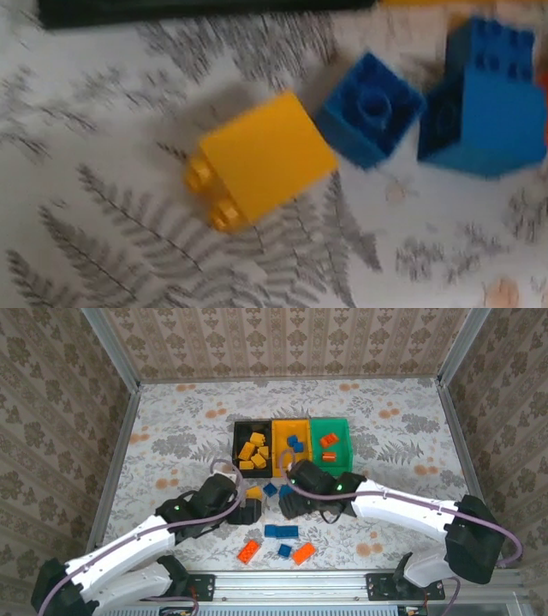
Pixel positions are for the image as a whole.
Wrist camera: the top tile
The yellow brick located at (261, 158) measures 3.2 cm across.
At its longest, the yellow brick located at (261, 158) measures roughly 4.7 cm.
